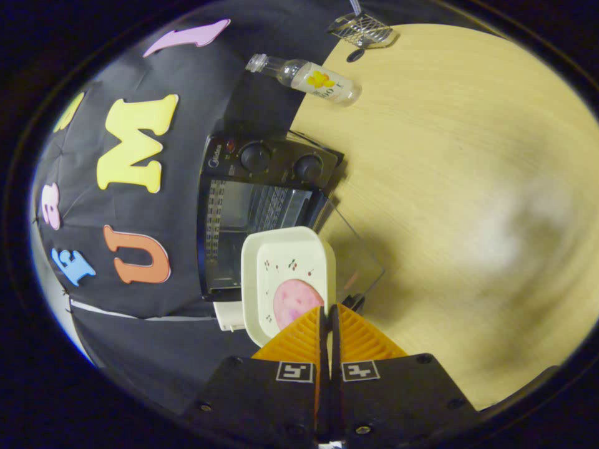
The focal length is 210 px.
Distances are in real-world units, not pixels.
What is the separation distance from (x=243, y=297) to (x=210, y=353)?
751mm

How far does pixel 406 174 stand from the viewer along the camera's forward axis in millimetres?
198

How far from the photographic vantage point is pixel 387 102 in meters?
0.213

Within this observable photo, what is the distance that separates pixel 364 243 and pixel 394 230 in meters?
0.051

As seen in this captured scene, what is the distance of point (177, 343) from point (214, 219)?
82.3cm

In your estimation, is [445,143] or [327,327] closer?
[327,327]

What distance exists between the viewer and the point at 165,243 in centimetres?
63.9

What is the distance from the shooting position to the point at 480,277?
119 mm

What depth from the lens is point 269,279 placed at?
21.3 cm

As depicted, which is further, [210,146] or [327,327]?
[210,146]

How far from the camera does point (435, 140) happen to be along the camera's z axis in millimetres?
161

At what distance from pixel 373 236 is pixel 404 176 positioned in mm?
94

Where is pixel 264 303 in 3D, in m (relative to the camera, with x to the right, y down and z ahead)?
(-0.043, 0.104, 0.214)

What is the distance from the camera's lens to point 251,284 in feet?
0.760

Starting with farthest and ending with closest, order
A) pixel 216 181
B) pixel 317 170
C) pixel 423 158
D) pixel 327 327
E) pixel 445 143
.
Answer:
pixel 317 170
pixel 216 181
pixel 423 158
pixel 445 143
pixel 327 327

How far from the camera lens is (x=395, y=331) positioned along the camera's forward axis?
0.195 m

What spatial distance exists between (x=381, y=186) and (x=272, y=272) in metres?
0.177

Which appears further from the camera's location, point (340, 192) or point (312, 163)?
point (340, 192)

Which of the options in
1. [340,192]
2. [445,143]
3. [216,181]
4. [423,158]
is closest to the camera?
[445,143]

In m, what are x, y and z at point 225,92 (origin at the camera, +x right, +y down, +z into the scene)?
(-0.223, -0.418, 0.410)

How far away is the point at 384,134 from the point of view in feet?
0.735

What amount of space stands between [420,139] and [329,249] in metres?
0.180

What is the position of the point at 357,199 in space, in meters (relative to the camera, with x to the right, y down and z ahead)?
(0.080, -0.041, 0.268)
